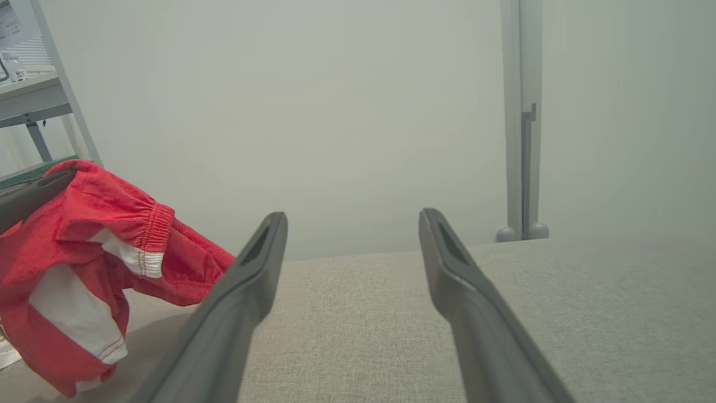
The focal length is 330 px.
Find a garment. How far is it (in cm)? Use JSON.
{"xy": [88, 244], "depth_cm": 24.9}
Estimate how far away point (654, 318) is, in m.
0.272
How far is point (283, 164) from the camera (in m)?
0.751
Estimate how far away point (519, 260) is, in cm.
39.7
